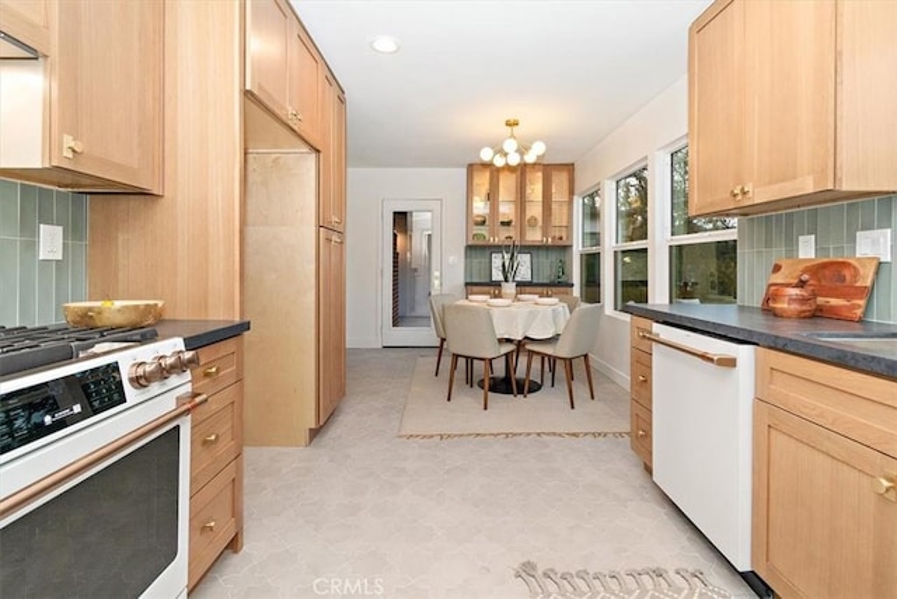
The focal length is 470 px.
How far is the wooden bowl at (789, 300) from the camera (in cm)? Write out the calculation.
Opposite edges: (768, 302), (816, 302)
Actual size: about 18.5 cm
Apparent size = 816 - 768 = 48 px
Depth = focal length * actual size / apparent size = 470 * 18.5 / 48 = 181.1 cm
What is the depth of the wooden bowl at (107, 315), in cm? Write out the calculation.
Opposite edges: (63, 312), (163, 312)
Actual size: about 30.1 cm
Apparent size = 163 - 63 = 100 px
Depth = focal length * actual size / apparent size = 470 * 30.1 / 100 = 141.5 cm
